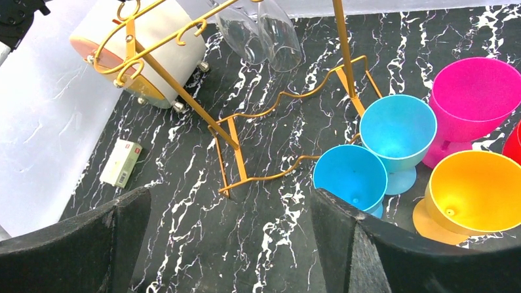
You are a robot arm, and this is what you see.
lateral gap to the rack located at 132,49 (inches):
left: 4.4
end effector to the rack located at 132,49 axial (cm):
20.8
